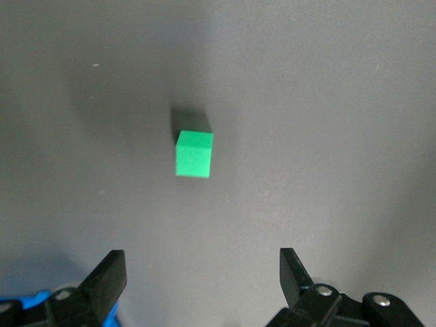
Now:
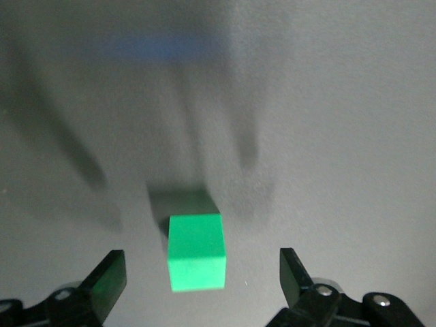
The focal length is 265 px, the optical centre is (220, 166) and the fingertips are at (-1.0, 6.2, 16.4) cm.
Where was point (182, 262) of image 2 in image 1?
[185, 149]
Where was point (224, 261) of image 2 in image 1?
[210, 154]
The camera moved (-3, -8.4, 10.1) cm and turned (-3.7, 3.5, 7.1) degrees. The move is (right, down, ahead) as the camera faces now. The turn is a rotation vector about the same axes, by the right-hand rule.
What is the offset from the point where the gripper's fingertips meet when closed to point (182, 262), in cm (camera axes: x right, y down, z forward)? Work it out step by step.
Match in image 1: (185, 149)
Lens distortion: small
Without the rotation = (185, 149) rotated by (3.7, -3.5, -7.1) degrees = (165, 137)
Parallax in y = 137 - 262 = -125 px
Pixels from centre = 137 - 166 = -29 px
Depth = (focal length × move down - pixels from centre × move ahead) / parallax = (265 × (-8.4) - (-29) × 10.1) / (-125) = (-2226 - (-292.9)) / (-125) = -1933.1 / (-125) = 15.5 cm
Right of the camera = (x - centre x) × depth / focal length = (182 - 220) × 15.5 / 265 = -2.2 cm
Down from the camera = (y - centre y) × depth / focal length = (262 - 166) × 15.5 / 265 = 5.6 cm
Offset = (right, down, depth) - fingertips = (-2.2, 5.6, 15.5) - (-1.0, 6.2, 16.4) = (-1.2, -0.6, -0.9) cm
Between the fingers? yes
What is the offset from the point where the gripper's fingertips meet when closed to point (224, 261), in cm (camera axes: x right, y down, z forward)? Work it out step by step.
Match in image 1: (210, 154)
Lens distortion: small
Without the rotation = (210, 154) rotated by (3.7, -3.5, -7.1) degrees = (191, 139)
Parallax in y = 139 - 261 = -122 px
Pixels from centre = 139 - 166 = -27 px
Depth = (focal length × move down - pixels from centre × move ahead) / parallax = (265 × (-8.4) - (-27) × 10.1) / (-122) = (-2226 - (-272.7)) / (-122) = -1953.3 / (-122) = 16.0 cm
Right of the camera = (x - centre x) × depth / focal length = (224 - 220) × 16.0 / 265 = 0.2 cm
Down from the camera = (y - centre y) × depth / focal length = (261 - 166) × 16.0 / 265 = 5.7 cm
Offset = (right, down, depth) - fingertips = (0.2, 5.7, 16.0) - (-1.0, 6.2, 16.4) = (1.2, -0.5, -0.4) cm
Between the fingers? yes
